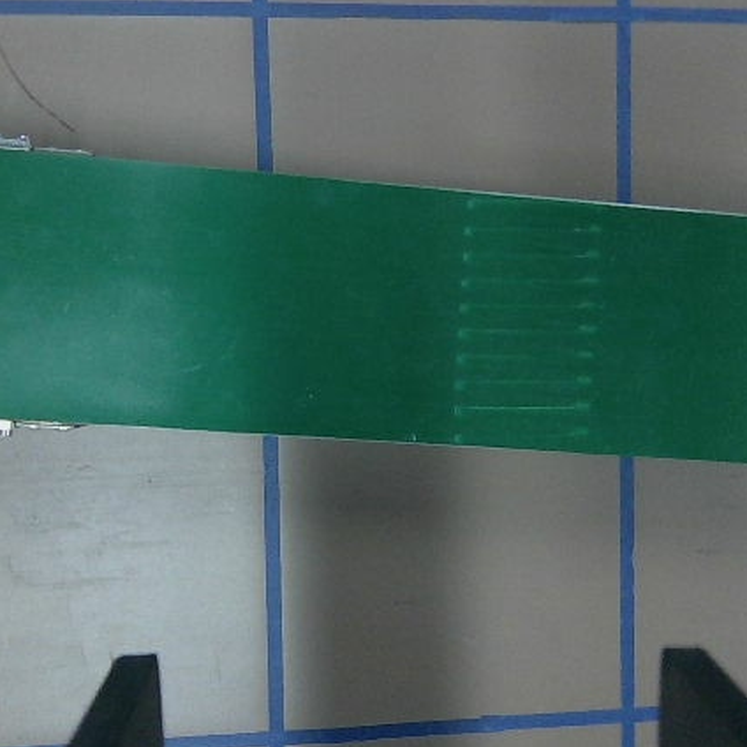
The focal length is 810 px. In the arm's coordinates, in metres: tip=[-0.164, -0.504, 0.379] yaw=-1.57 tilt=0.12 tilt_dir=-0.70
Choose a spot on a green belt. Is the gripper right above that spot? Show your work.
Green belt: pixel (62, 286)
Going straight down, the gripper lands at: (314, 455)
Error right in the picture ~ -0.144 m
Error up in the picture ~ 0.105 m
Picture right, in the arm's axes = (cos(yaw), sin(yaw)) = (cos(-1.57), sin(-1.57)) = (0.001, -1.000)
Picture up, in the arm's axes = (-sin(yaw), cos(yaw)) = (1.000, 0.001)
Move = error right * picture right + error up * picture up = -0.144 * (0.001, -1.000) + 0.105 * (1.000, 0.001) = (0.105, 0.144) m
Target = tip + move = (-0.164, -0.504) + (0.105, 0.144) = (-0.059, -0.360) m
Distance to move = sqrt(0.105**2 + 0.144**2) = 0.178 m
Lined up (within 0.02 m)? 0.178 >= 0.02, so no
